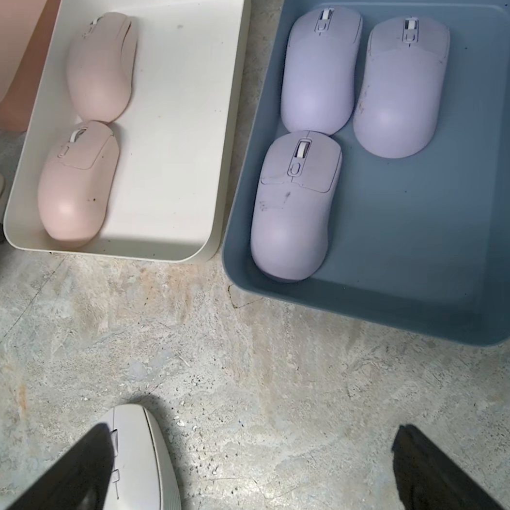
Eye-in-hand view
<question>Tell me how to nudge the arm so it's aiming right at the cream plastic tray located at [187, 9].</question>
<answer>Left: 0.065 m, then up: 0.153 m</answer>
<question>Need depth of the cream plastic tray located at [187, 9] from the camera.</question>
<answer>Approximately 0.335 m</answer>
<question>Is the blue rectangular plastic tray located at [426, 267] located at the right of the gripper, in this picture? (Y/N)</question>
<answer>Y</answer>
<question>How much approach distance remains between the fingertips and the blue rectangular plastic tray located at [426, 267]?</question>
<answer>Approximately 0.150 m</answer>
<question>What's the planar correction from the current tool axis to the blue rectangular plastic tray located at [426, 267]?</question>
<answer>Right: 0.129 m, then down: 0.024 m</answer>
